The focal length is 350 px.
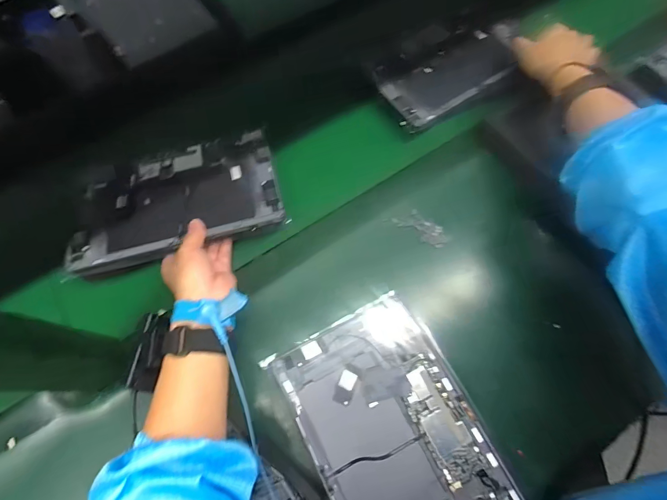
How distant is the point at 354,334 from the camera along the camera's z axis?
39.8 centimetres

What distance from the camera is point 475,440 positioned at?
36.0 cm

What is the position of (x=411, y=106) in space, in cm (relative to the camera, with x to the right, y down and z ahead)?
(11.3, -20.7, 50.6)

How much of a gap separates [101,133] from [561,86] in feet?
2.129

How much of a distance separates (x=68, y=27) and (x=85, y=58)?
0.372 feet

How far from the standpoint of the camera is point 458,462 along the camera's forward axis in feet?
1.152

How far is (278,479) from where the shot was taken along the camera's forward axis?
345 millimetres

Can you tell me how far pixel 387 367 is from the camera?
382 millimetres

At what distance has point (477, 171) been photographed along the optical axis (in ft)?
1.632

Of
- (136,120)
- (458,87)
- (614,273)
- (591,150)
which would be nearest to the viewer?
(614,273)

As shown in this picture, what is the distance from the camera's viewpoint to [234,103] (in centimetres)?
64.1

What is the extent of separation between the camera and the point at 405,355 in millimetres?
390

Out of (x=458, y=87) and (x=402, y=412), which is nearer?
(x=402, y=412)

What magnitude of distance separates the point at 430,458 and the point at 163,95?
646 mm

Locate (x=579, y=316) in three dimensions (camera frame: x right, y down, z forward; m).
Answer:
(0.285, 0.077, 0.406)

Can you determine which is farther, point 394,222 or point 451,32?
point 451,32

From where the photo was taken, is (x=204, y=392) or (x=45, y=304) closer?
(x=204, y=392)

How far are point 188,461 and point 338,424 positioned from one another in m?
0.154

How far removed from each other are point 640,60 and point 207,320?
2.355 ft

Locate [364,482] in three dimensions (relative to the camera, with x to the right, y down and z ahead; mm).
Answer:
(33, 245, 370)

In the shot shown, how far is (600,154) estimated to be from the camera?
0.328 m

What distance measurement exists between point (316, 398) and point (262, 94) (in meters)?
0.532

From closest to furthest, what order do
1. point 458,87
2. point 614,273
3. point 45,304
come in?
1. point 614,273
2. point 45,304
3. point 458,87
